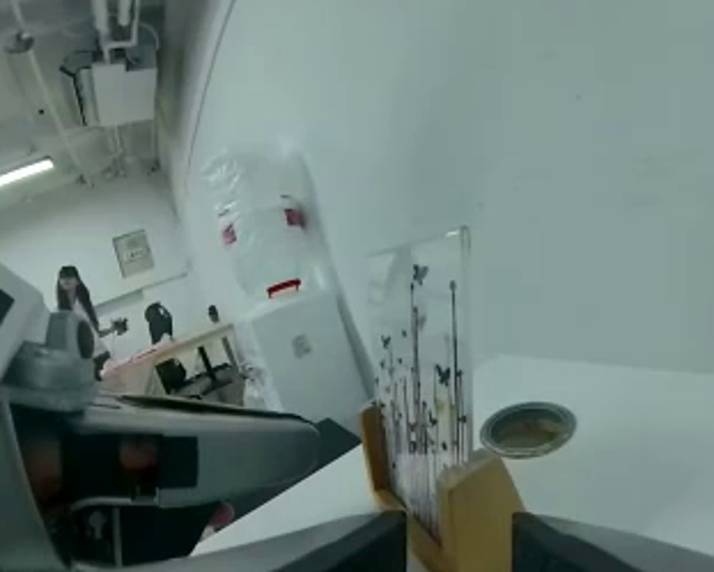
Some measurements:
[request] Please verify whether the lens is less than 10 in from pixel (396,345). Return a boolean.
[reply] True
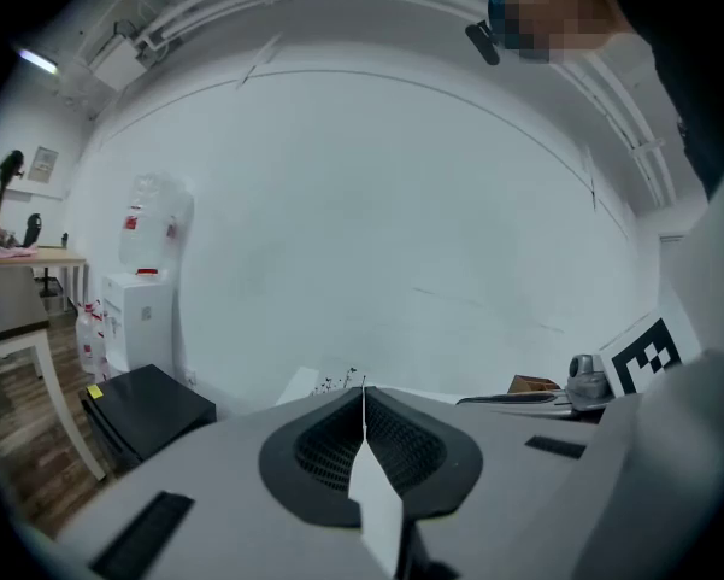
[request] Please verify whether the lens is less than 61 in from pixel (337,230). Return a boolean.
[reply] True
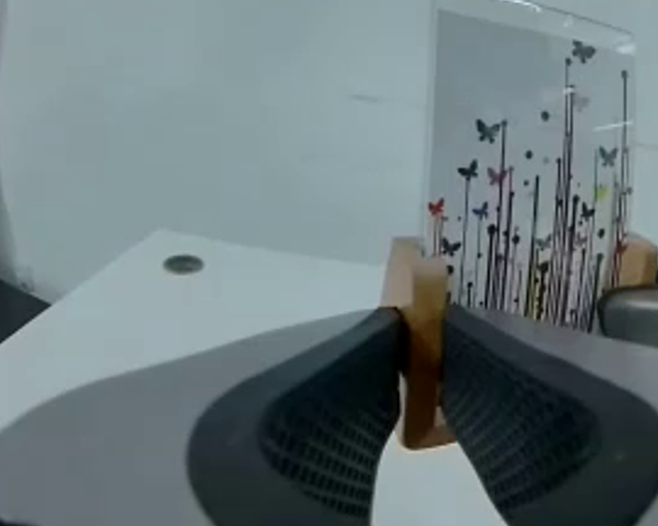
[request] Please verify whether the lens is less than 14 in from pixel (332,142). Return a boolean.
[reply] False
